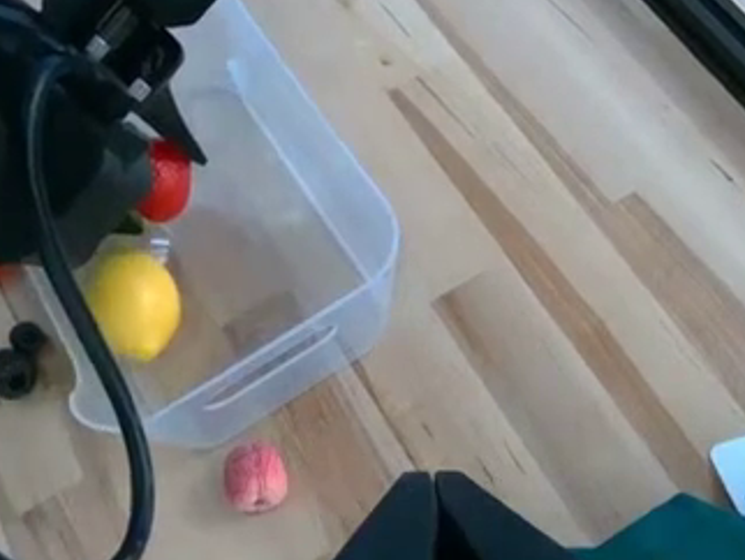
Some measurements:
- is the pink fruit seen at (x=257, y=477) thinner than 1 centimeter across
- No
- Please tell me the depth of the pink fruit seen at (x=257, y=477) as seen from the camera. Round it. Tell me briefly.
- About 33 centimeters from the camera.
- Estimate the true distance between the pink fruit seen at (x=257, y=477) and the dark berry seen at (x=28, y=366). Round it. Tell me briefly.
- Around 13 centimeters, point to point.
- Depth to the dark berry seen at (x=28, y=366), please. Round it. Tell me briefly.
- It's about 36 centimeters away.
